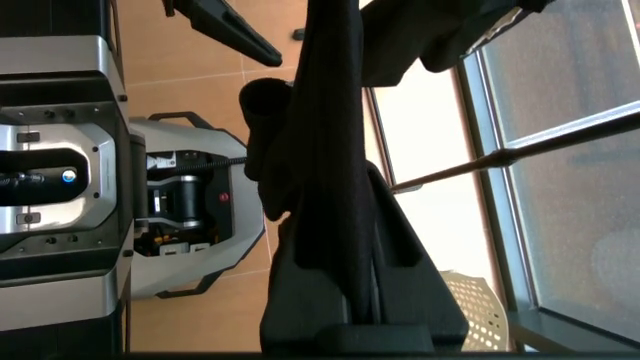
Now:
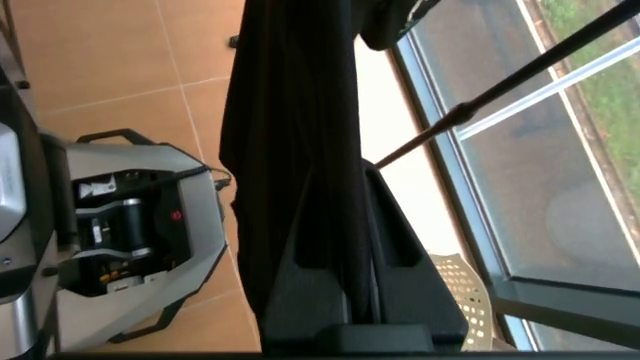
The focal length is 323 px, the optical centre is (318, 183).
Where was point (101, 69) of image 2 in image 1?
[175, 50]
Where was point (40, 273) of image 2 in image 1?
[122, 254]
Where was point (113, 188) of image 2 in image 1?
[174, 164]
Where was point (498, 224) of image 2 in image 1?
[536, 252]
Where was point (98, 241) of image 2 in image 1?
[157, 210]
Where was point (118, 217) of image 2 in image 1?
[175, 191]
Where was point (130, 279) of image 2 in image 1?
[178, 245]
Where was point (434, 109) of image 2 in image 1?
[489, 125]
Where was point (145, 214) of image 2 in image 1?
[198, 191]
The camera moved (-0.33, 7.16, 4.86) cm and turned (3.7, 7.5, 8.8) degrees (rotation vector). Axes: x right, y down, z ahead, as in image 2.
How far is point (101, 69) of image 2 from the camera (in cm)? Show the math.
Same point in image 1: (175, 50)
Lens distortion: small
Without the rotation = (175, 50) rotated by (-3.7, -7.5, -8.8) degrees = (107, 93)
Shift in y = 93 − 69 = 24 px
Pixels from centre = 93 − 183 = -90 px
Depth = (focal length × move down − pixels from centre × move ahead) / shift = (323 × 7.16 − (-90) × 4.86) / 24 = (2312.68 − (-437.4)) / 24 = 2750.08 / 24 = 114.6 cm
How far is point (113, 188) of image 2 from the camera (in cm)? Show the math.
Same point in image 1: (174, 164)
Lens distortion: small
Without the rotation = (174, 164) rotated by (-3.7, -7.5, -8.8) degrees = (120, 211)
Shift in y = 211 − 188 = 23 px
Pixels from centre = 211 − 183 = 28 px
Depth = (focal length × move down − pixels from centre × move ahead) / shift = (323 × 7.16 − 28 × 4.86) / 23 = (2312.68 − 136.08) / 23 = 2176.6 / 23 = 94.6 cm
